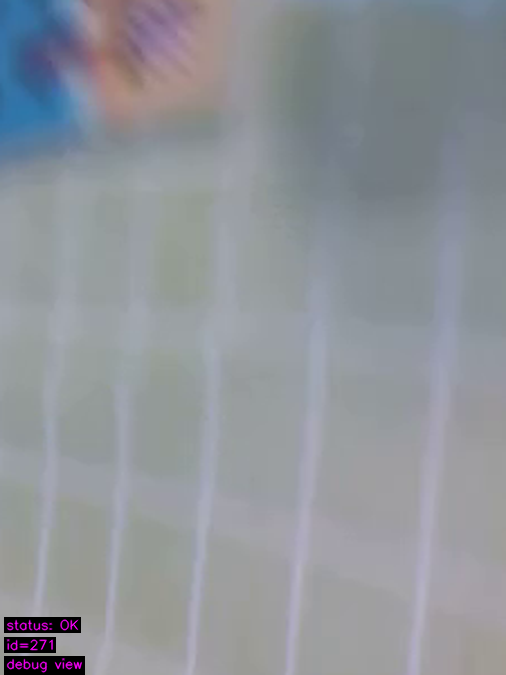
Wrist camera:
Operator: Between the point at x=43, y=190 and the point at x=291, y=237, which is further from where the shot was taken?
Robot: the point at x=43, y=190
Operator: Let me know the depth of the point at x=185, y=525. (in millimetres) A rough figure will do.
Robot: 364 millimetres
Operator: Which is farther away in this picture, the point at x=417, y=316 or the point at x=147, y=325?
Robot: the point at x=147, y=325
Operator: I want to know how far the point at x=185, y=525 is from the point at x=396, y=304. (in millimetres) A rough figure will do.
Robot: 92 millimetres
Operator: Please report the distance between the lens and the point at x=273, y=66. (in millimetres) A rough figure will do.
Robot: 355 millimetres
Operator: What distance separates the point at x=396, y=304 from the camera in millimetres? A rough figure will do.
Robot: 313 millimetres
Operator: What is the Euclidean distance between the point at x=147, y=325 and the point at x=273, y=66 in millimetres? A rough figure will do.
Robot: 82 millimetres
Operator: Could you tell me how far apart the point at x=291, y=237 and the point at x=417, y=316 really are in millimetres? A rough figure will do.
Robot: 49 millimetres
